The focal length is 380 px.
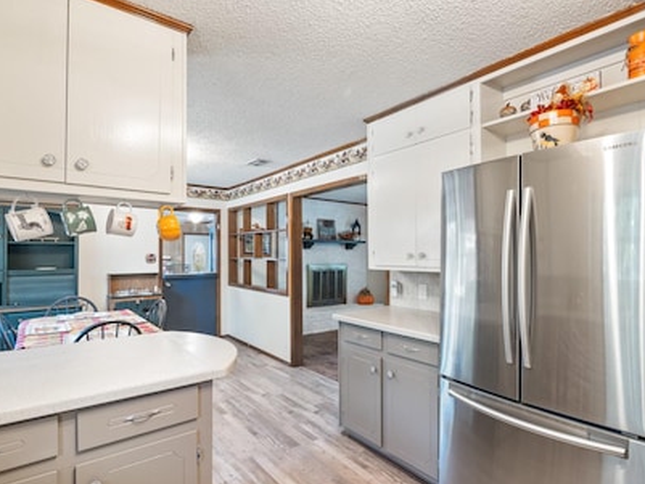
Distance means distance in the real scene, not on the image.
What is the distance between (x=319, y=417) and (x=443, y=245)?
6.44ft

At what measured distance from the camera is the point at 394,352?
2.32 meters

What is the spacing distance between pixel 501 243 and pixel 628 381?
2.13 ft

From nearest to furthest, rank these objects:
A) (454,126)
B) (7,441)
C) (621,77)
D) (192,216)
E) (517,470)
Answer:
(7,441)
(517,470)
(621,77)
(454,126)
(192,216)

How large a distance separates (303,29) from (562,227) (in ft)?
4.79

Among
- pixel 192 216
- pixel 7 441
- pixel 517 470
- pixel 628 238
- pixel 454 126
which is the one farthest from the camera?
pixel 192 216

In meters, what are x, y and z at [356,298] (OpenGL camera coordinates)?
(0.61, -1.03, -6.79)

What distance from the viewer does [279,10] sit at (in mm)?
1753

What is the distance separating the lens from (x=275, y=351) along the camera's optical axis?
15.8 ft

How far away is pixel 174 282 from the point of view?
5557mm

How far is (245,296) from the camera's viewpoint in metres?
5.54

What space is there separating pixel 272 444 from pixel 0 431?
1.93 m

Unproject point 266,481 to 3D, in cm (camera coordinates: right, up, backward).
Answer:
(-33, -143, -220)

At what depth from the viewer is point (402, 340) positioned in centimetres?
226

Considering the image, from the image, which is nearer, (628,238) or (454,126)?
(628,238)

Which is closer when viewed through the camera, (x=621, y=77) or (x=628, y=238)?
(x=628, y=238)

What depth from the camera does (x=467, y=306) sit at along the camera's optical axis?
5.69 feet

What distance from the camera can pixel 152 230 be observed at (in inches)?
212

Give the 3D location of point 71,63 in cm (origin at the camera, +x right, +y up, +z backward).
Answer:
(-98, 69, -153)

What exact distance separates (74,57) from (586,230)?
6.73 ft

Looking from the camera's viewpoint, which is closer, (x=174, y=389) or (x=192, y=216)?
(x=174, y=389)

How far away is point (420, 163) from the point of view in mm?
2582

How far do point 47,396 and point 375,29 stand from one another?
6.48 feet
